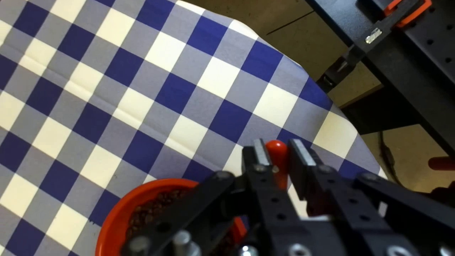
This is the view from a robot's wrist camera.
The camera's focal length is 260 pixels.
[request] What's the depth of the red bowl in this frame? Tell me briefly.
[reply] 0.281 meters, roughly.
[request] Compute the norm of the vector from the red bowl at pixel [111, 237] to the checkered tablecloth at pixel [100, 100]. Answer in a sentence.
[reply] That's roughly 0.178 meters.
